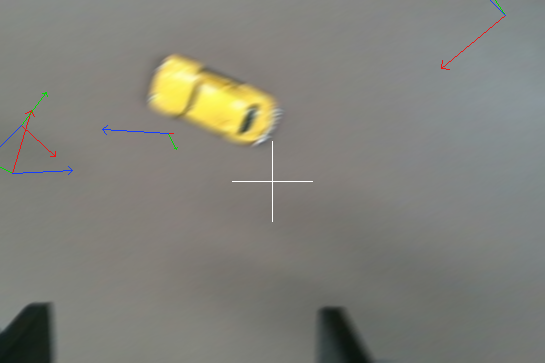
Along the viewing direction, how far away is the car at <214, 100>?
The depth is 36.7 centimeters.
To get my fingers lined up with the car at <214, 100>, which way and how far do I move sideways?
My estimate is 0.9 centimeters to the right.
